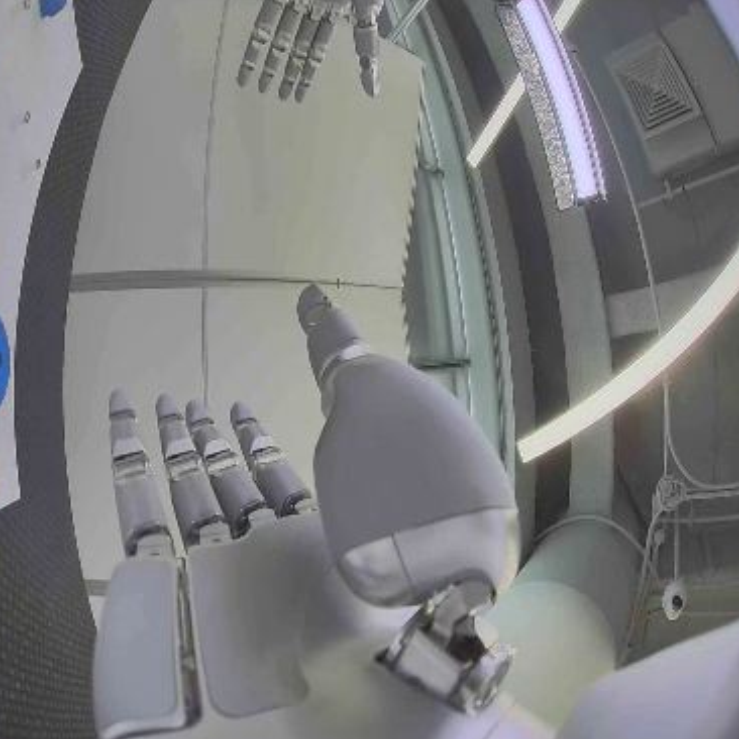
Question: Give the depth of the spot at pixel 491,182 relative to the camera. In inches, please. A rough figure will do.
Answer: 76 inches or so.

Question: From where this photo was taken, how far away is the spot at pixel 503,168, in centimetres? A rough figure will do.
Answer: It's about 198 centimetres away.

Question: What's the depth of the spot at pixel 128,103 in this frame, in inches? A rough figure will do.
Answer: The camera is 21 inches from the spot at pixel 128,103.

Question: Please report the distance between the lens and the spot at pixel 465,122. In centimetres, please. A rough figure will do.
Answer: Roughly 188 centimetres.

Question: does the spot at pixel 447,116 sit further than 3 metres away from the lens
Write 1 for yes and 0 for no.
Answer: 0

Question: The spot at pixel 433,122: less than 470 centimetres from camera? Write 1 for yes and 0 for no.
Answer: 1

